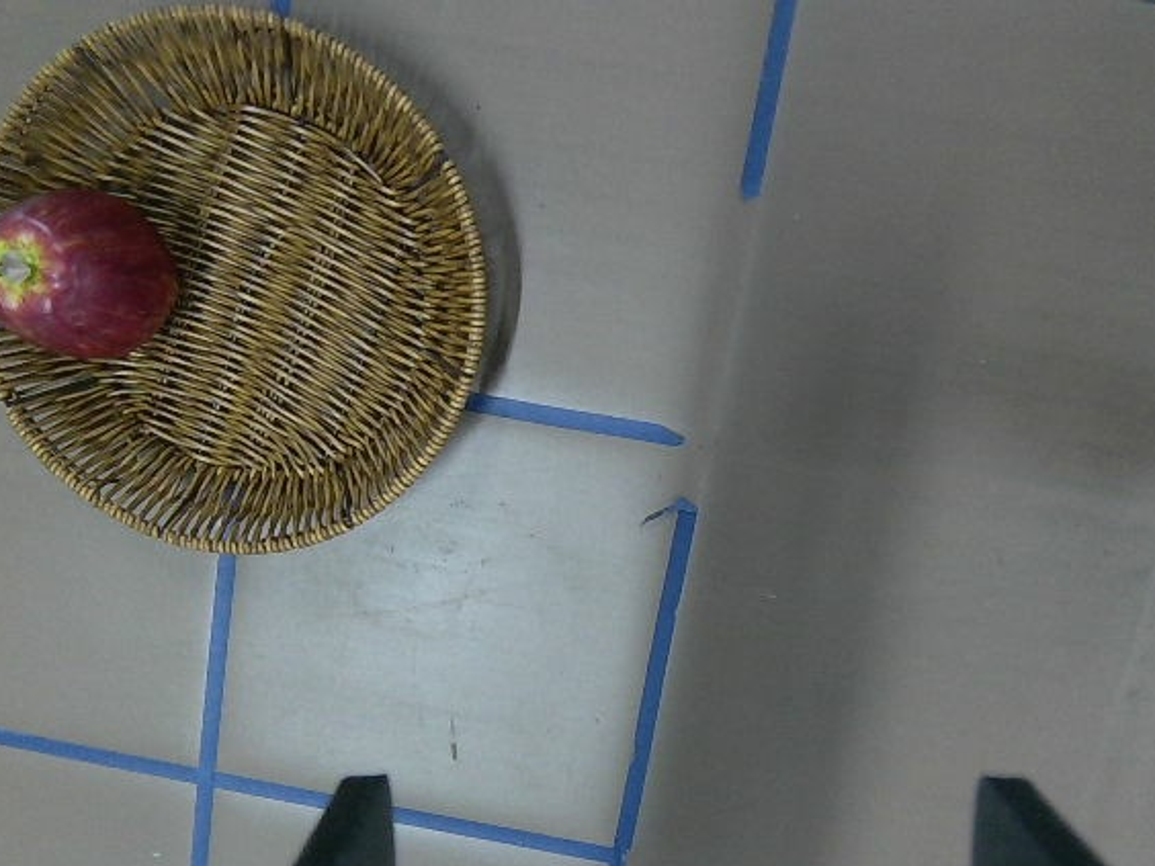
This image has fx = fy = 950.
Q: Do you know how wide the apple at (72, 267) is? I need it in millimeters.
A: 78 mm
